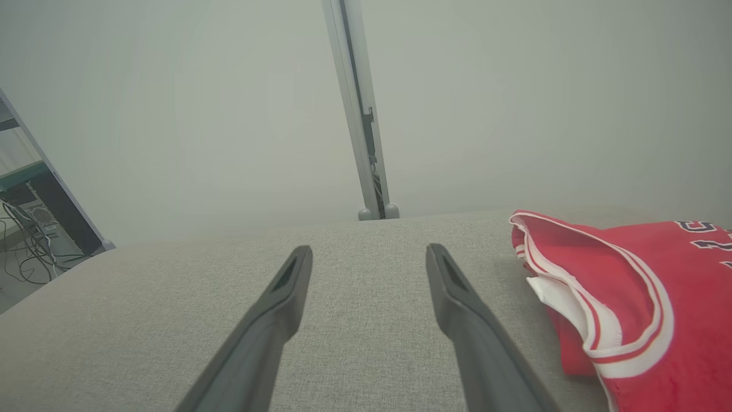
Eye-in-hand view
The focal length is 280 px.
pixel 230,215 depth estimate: 85.6 centimetres
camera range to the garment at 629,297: 18.7 centimetres
